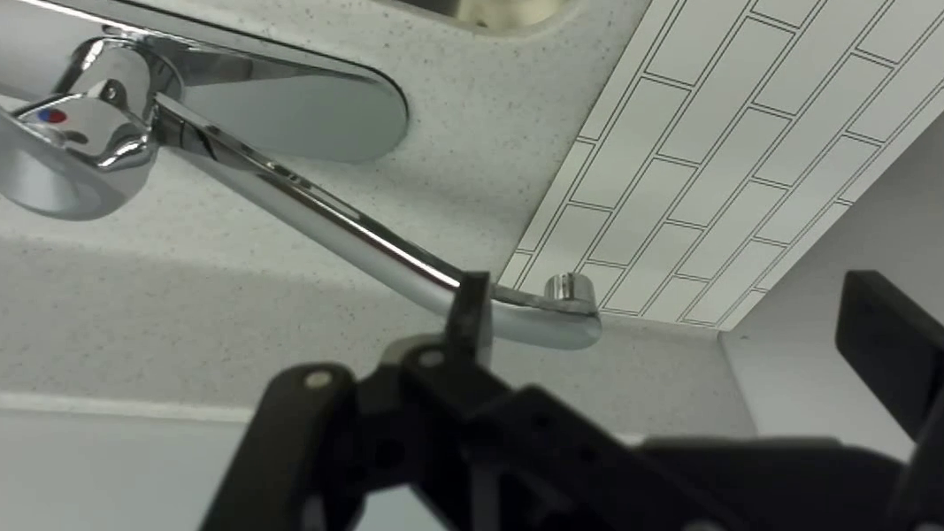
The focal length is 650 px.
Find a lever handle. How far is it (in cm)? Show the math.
Position in the image: (61, 153)
Endpoints: (57, 217), (61, 95)
Span in the image = sqrt((61 - 57)^2 + (217 - 95)^2) = 122 px
Physical span: about 4.4 cm
Distance = focal length * physical span / span in the image = 650 * 4.4 / 122 = 23.4 cm
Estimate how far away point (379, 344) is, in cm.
41.5
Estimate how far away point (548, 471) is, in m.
0.08
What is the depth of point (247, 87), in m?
0.32
